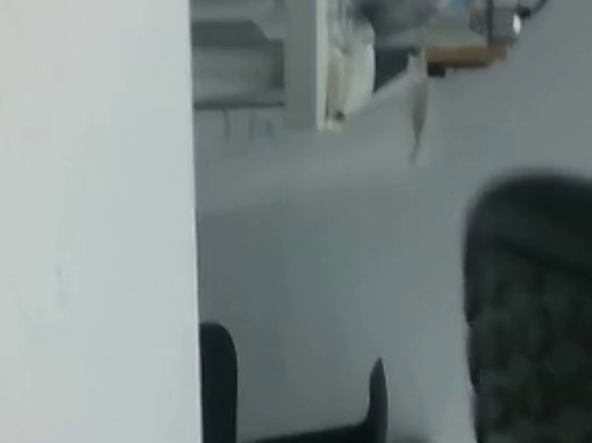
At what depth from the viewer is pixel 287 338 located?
2.576m

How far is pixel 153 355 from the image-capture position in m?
0.651

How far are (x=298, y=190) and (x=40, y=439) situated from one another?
6.607ft

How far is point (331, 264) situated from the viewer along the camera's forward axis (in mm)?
2539

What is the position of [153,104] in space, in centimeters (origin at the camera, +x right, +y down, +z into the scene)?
(-7.2, -5.9, 63.6)

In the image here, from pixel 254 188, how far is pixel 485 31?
1.365m

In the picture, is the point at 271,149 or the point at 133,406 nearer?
the point at 133,406

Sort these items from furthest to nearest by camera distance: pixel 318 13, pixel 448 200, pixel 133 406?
pixel 448 200 > pixel 318 13 > pixel 133 406

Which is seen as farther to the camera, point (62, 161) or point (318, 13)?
point (318, 13)

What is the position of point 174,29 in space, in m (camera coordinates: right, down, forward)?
(-0.064, -0.100, 0.665)

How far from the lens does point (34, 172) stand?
0.495 meters

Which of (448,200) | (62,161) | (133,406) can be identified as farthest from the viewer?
(448,200)

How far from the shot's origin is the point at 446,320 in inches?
99.40

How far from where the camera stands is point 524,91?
244.0cm

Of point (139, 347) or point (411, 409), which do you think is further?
point (411, 409)

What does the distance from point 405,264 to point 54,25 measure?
2.040 meters

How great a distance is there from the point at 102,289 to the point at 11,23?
146 mm

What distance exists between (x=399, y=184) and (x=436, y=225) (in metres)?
0.111

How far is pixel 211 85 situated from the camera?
219.4cm

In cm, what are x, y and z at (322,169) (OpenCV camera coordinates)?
(5.3, -10.2, 250.4)

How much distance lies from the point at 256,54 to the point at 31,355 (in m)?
1.702

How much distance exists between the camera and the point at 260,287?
2.561 m

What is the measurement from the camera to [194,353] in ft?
2.384
